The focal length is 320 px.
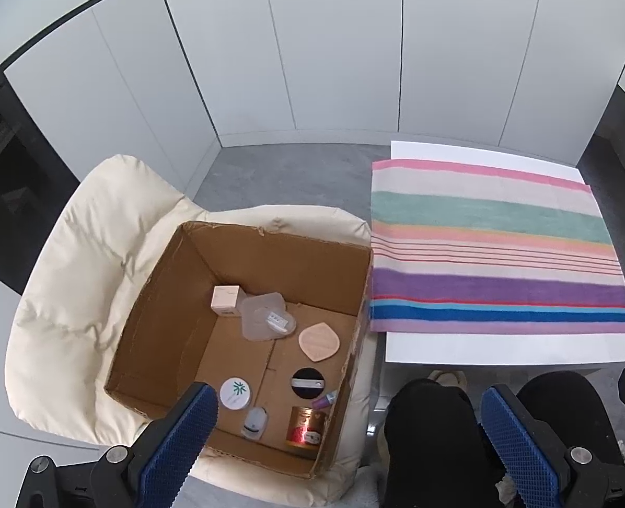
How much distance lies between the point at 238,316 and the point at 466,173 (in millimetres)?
587

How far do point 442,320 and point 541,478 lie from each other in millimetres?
473

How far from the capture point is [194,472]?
35.6cm

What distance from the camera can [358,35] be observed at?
3.263 feet

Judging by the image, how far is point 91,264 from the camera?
46.9cm

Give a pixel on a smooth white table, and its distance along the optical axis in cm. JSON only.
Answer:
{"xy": [507, 347], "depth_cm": 45.1}

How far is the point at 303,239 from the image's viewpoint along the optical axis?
1.354ft

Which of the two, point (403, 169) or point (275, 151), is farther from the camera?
point (275, 151)

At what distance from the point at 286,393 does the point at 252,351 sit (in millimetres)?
99

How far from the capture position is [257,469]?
13.94 inches

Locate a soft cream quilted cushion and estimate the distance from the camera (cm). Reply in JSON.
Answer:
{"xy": [74, 277], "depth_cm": 43.8}

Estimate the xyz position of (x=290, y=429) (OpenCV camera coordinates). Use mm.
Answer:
(-38, 260, 431)

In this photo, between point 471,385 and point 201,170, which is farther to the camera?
point 201,170

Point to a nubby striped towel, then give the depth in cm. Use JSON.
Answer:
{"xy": [496, 245], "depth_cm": 55.8}

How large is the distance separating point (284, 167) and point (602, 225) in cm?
124.9

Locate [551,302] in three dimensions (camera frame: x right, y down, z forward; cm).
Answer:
(44.3, 7.8, 47.6)

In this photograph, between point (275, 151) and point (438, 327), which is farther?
point (275, 151)

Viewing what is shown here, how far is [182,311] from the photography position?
50.4 centimetres

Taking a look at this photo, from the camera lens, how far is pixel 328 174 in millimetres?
1365

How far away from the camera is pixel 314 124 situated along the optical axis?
1.407 meters
